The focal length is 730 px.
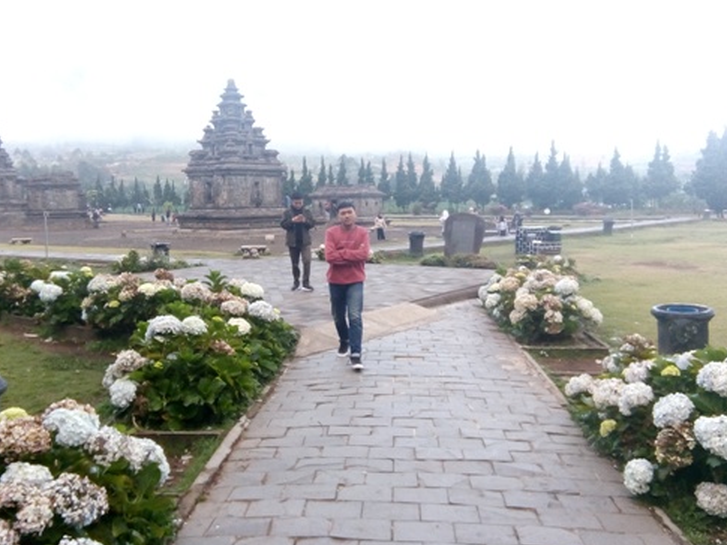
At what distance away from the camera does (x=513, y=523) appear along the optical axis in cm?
416

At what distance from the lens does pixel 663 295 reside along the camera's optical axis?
13.6 meters

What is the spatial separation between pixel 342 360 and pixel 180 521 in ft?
13.2

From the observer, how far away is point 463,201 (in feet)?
224

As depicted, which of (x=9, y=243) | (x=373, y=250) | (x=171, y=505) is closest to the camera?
(x=171, y=505)

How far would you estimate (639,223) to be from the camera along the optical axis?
145 feet

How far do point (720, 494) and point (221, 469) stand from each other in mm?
3091

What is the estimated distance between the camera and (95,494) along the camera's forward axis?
3.29 meters

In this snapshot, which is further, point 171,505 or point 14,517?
point 171,505

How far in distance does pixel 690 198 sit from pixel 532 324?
221 ft

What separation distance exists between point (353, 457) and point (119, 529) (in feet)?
6.68

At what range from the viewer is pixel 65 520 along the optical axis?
3.17m

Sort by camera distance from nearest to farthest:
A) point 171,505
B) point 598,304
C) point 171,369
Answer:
point 171,505
point 171,369
point 598,304

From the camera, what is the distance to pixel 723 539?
13.4ft

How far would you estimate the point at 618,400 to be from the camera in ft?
16.7

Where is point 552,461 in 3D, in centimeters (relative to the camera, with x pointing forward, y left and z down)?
(514, -132, 133)

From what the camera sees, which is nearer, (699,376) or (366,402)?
(699,376)

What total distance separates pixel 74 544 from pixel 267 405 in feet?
11.2

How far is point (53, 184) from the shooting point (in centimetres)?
4607

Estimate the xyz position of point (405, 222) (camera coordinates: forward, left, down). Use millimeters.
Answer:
(49418, -2831, -3406)

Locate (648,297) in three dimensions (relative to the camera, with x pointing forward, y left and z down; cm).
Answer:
(1347, -521, 45)

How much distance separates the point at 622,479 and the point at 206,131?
37.0m

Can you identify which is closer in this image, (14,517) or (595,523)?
(14,517)
